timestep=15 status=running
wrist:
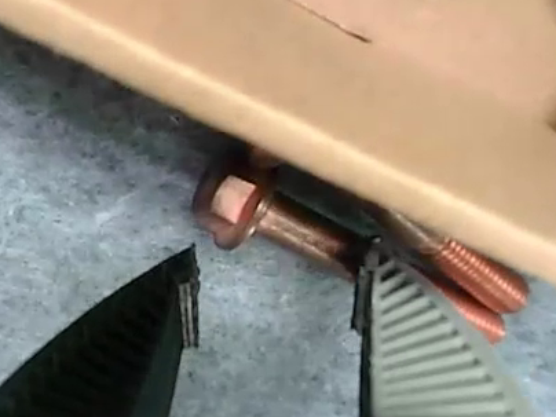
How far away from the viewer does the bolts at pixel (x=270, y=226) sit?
4.3 inches

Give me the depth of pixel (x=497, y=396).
3.5 inches

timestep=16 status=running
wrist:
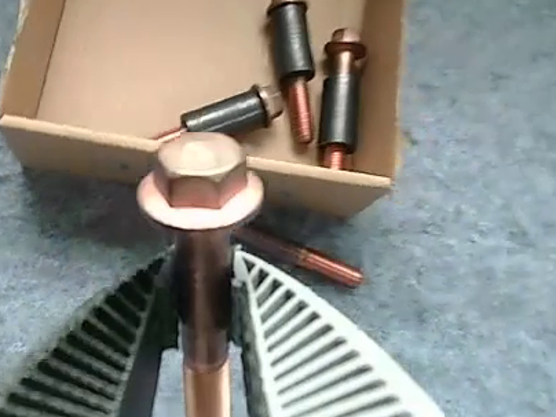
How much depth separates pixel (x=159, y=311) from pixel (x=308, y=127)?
6.7 inches

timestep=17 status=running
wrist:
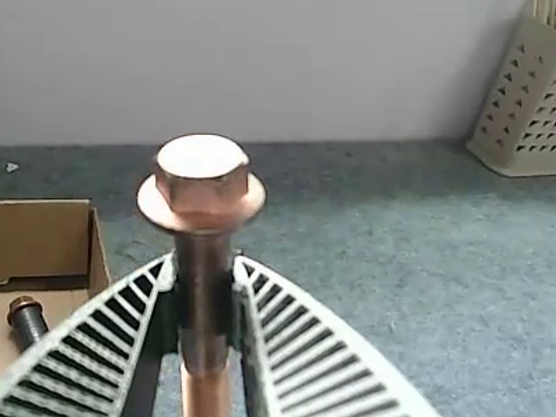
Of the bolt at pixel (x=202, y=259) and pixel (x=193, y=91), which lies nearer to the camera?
the bolt at pixel (x=202, y=259)

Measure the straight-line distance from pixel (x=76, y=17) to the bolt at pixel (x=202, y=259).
16.0 inches

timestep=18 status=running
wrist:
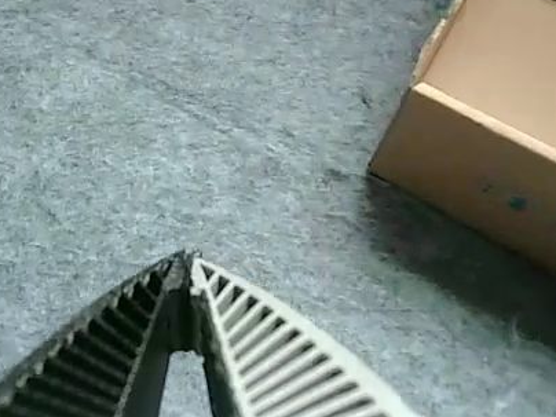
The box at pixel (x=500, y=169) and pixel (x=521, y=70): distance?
3.4 inches

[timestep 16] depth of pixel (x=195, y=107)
11.2 inches

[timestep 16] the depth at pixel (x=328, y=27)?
12.2 inches

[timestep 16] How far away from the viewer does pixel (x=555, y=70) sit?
13.2 inches

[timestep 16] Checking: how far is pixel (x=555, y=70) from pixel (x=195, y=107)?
7.4 inches

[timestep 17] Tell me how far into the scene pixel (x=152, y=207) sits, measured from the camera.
4.3 inches

